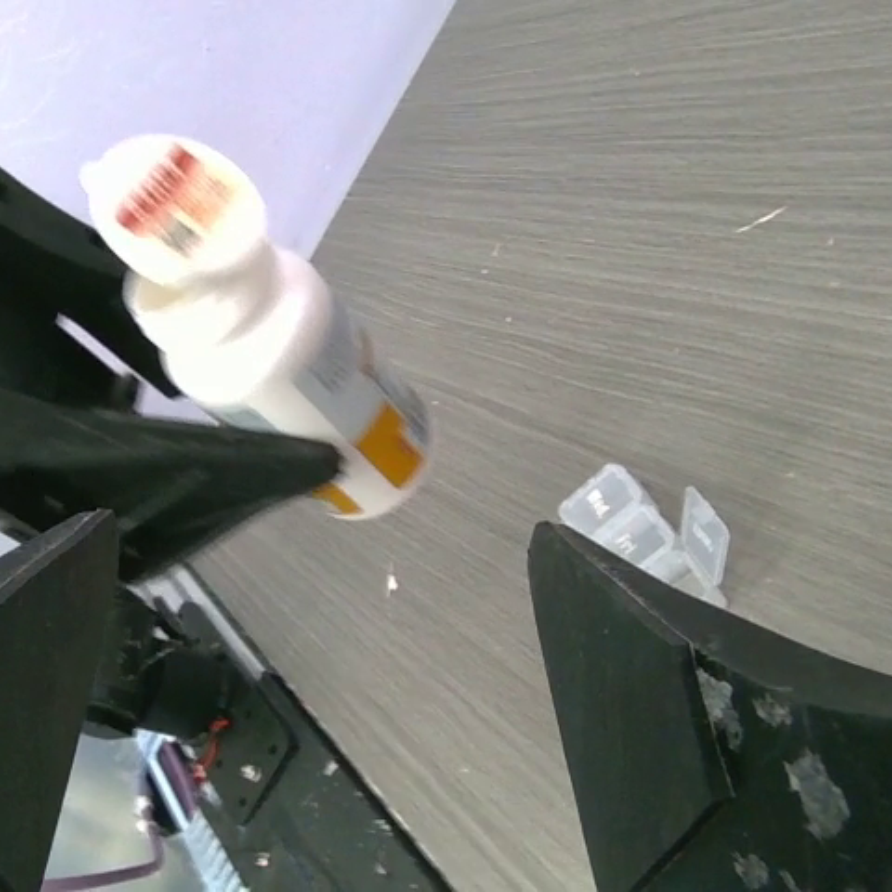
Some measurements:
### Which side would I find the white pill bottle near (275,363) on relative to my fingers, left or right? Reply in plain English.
The white pill bottle near (275,363) is positioned to the gripper's left.

